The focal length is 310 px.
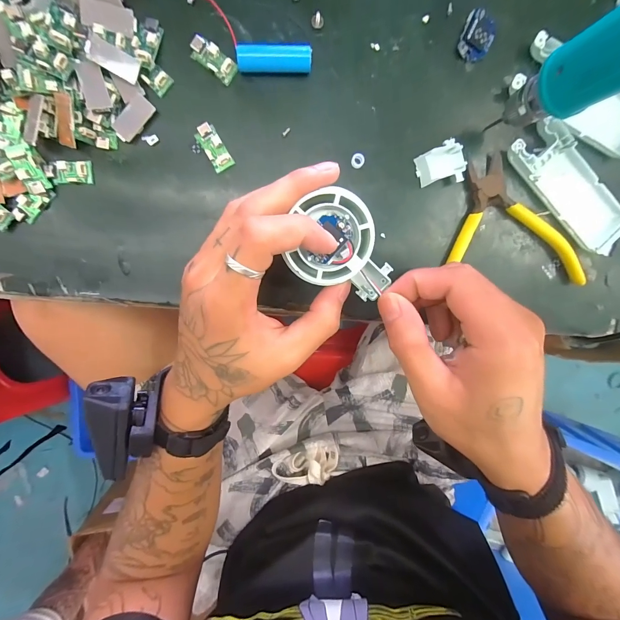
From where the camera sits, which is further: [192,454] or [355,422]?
[355,422]

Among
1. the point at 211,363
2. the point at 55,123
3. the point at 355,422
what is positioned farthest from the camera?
the point at 355,422

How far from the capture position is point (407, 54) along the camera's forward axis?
220 millimetres

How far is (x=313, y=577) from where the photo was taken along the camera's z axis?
0.28 metres

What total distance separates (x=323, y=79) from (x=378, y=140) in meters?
0.06

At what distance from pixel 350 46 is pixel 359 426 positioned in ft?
1.32

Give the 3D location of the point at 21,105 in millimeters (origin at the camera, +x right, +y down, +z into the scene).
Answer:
(-188, -133, 204)

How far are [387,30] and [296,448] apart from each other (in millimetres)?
406

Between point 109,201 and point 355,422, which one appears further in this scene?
point 355,422

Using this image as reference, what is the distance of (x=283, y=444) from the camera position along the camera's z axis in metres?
0.41

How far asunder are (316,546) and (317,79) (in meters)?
0.39

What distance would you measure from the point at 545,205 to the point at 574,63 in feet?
0.35

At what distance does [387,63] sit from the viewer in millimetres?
220

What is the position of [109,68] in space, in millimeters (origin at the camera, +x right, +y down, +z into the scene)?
(-131, -158, 206)

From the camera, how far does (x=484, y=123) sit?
231mm

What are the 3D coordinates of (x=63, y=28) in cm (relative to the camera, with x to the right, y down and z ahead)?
(-15.3, -17.5, 19.5)

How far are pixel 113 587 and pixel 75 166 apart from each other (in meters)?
0.34

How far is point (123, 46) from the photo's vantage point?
204mm

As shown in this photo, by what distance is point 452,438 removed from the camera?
0.628 feet

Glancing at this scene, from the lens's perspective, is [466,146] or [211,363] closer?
[211,363]

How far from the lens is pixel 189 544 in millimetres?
282

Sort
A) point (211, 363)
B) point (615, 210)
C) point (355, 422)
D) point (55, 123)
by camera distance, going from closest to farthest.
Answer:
1. point (211, 363)
2. point (55, 123)
3. point (615, 210)
4. point (355, 422)

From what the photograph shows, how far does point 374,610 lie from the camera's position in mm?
234
